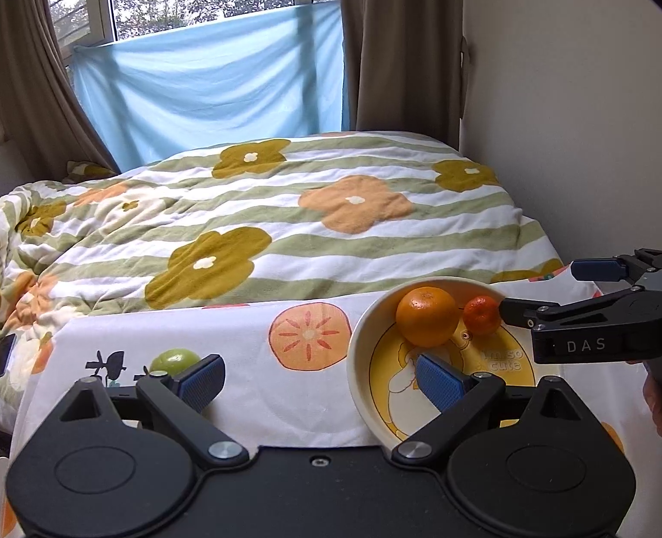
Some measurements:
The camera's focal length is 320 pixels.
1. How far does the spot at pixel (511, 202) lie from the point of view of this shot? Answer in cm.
77.7
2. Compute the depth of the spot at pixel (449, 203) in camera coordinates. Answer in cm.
82.5
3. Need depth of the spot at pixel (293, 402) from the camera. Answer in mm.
260
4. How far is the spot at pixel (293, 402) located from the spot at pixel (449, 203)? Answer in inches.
28.7
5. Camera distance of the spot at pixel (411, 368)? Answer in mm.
274
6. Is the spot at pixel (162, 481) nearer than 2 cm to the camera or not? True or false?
false
